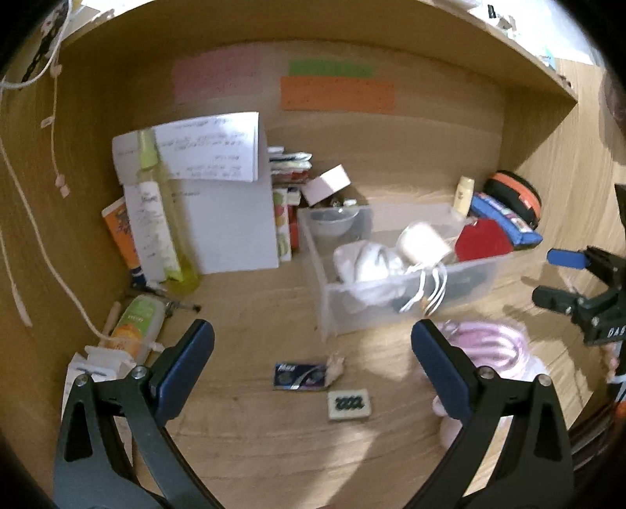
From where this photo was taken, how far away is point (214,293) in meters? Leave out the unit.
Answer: 0.297
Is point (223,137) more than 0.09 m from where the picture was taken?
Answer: Yes
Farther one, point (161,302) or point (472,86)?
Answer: point (472,86)
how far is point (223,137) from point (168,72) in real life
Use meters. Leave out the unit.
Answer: 0.244
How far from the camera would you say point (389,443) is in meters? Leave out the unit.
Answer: 0.141
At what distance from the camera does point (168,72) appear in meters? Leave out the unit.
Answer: 0.256
